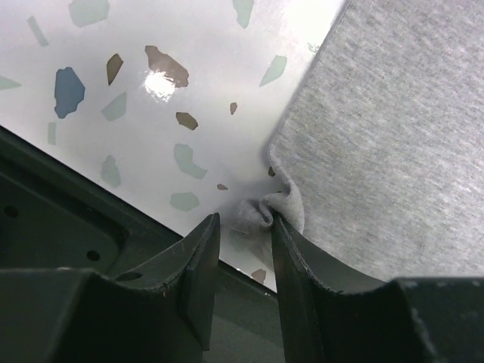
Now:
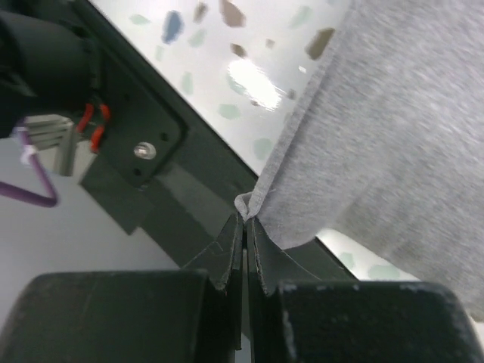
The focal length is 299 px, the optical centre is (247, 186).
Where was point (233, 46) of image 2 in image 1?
[177, 115]
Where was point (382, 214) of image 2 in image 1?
hidden
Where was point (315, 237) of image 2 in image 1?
hidden
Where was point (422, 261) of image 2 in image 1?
hidden
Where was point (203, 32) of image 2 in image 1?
[125, 97]
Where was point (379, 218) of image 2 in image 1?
hidden
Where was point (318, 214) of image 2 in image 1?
hidden
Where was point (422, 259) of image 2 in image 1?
hidden
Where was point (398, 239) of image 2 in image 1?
hidden
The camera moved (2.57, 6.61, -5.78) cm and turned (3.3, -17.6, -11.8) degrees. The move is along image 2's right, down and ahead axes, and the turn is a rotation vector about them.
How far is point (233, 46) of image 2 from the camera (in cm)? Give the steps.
Match in image 1: (177, 115)
Lens distortion: small
Without the rotation = (177, 115) rotated by (-3.3, 17.6, 11.8) degrees = (284, 131)
Shift in y = 131 − 46 = 85 px
Pixels from centre = 131 − 186 = -55 px
Depth = (focal length × move down − pixels from centre × move ahead) / shift = (299 × 6.61 − (-55) × (-5.78)) / 85 = (1976.39 − 317.9) / 85 = 1658.49 / 85 = 19.5 cm
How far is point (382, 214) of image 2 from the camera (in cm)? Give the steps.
Match in image 1: hidden, so can't triangulate
Estimated depth ≈ 18.6 cm
